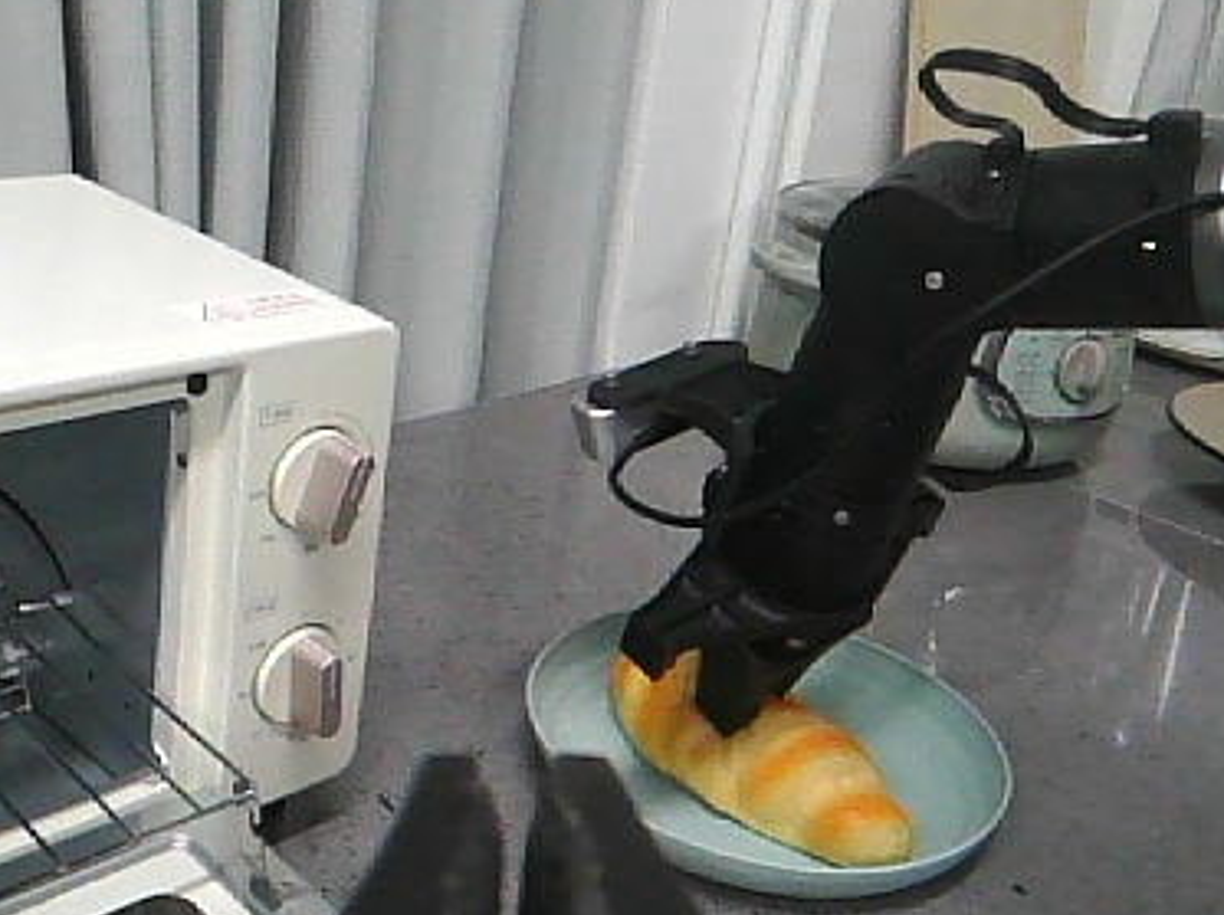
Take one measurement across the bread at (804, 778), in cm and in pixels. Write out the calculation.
True size ≈ 14.0 cm
Opposite edges: (610, 681), (910, 831)
Apparent size = √((910 - 610)² + (831 - 681)²) = 335 px
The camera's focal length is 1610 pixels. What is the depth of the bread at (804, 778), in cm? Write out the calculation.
Depth = focal length × true size / apparent size = 1610 × 14.0 / 335 = 67.3 cm
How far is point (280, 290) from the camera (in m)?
0.540
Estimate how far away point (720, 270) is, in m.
1.221
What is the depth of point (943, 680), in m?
0.774
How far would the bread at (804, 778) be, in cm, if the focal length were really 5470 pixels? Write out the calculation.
Depth = focal length × true size / apparent size = 5470 × 14.0 / 335 = 228.6 cm
